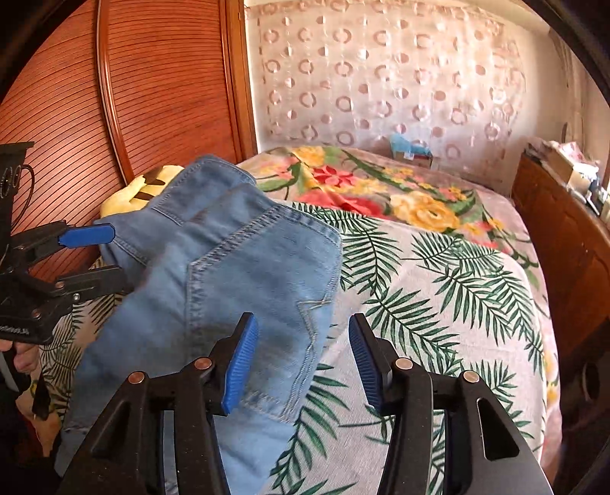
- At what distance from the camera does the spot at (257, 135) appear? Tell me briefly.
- The estimated depth of the spot at (257, 135) from the camera is 211.9 centimeters.
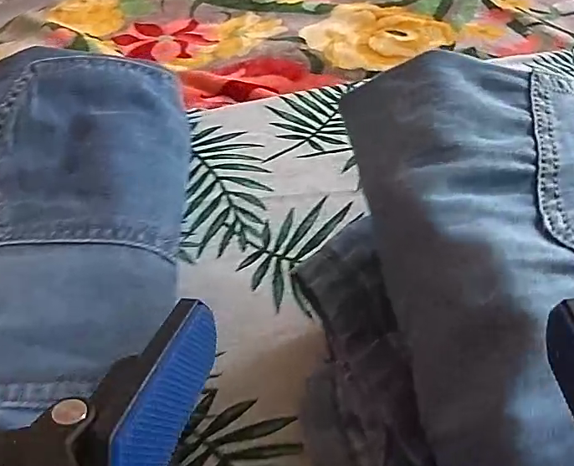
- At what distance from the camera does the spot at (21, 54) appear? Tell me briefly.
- The estimated depth of the spot at (21, 54) from the camera is 28.8 centimeters.
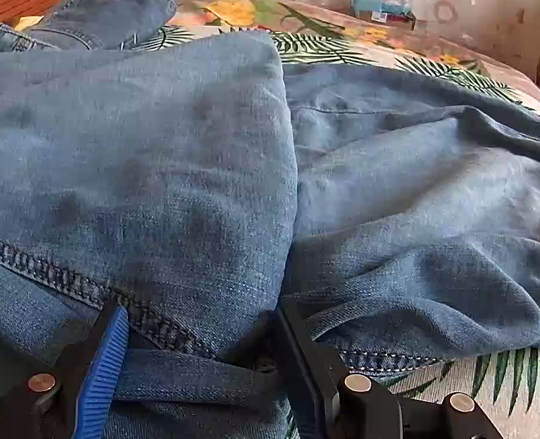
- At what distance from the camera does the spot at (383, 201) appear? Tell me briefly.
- The estimated depth of the spot at (383, 201) from the camera is 19.2 centimeters.
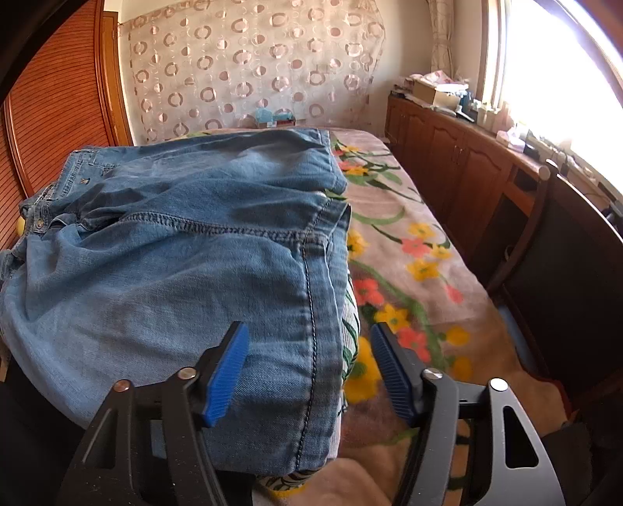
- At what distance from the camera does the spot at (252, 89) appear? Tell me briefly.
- The estimated depth of the spot at (252, 89) from the camera is 162.7 centimeters.
